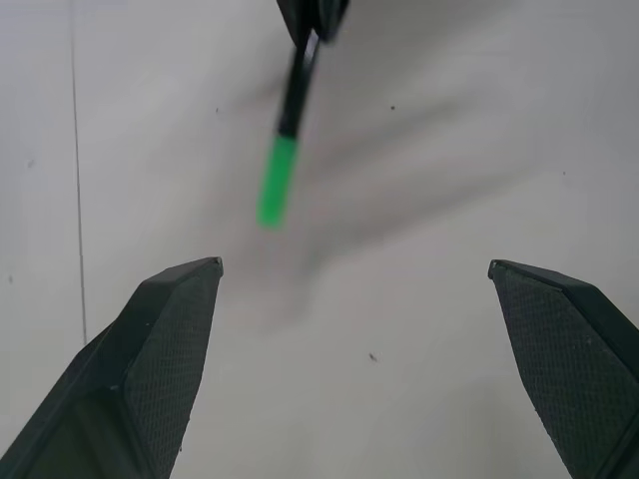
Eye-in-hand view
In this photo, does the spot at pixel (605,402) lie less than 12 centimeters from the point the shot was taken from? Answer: Yes
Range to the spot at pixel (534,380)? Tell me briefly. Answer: 8 centimeters.
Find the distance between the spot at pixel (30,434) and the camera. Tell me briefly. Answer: 5 centimeters from the camera.
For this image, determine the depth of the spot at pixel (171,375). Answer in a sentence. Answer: The depth is 7 centimeters.
